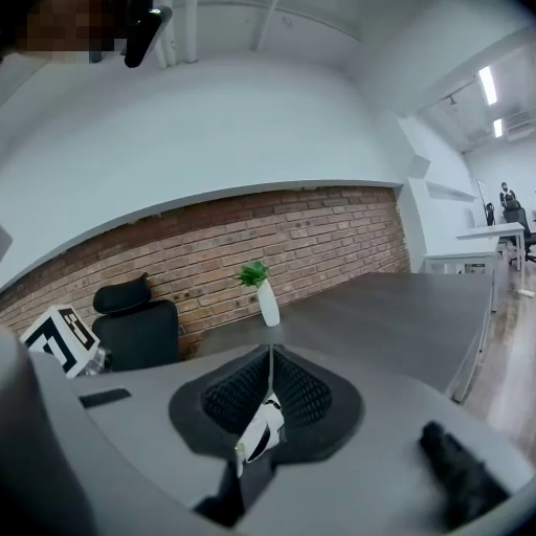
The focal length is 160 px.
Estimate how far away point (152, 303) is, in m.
0.669
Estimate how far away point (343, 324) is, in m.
0.516
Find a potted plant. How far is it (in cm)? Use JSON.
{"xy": [252, 274], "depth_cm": 63.5}
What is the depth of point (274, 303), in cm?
67.5
